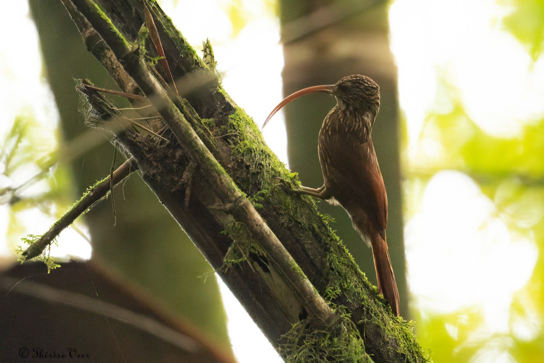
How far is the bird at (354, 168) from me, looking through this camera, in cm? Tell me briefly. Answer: The bird at (354, 168) is at a depth of 41.9 centimeters.
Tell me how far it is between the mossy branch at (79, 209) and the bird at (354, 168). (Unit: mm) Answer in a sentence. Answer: The bird at (354, 168) lies at a distance from the mossy branch at (79, 209) of about 216 millimeters.
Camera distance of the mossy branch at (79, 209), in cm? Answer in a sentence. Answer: Along the camera's viewing axis, the mossy branch at (79, 209) is 32.7 centimeters out.
